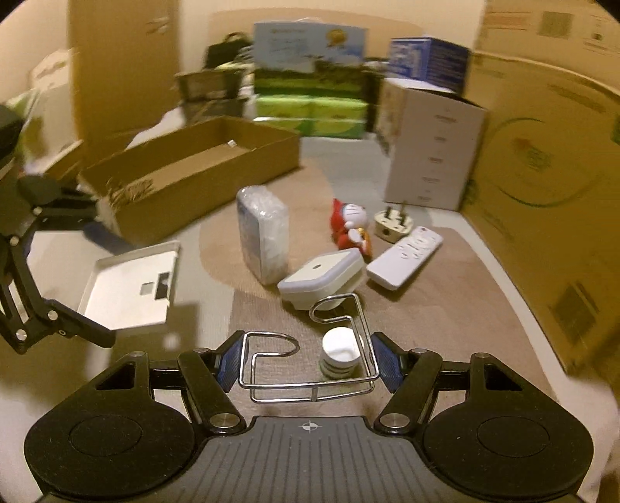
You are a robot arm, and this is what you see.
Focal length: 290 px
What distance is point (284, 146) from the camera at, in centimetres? 44.3 centimetres
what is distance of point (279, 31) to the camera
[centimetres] 51.0 centimetres
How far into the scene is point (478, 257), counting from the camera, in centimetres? 34.2 centimetres
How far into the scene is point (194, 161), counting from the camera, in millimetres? 505 millimetres
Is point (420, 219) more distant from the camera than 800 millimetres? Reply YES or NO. NO
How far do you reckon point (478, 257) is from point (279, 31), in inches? 25.1 inches
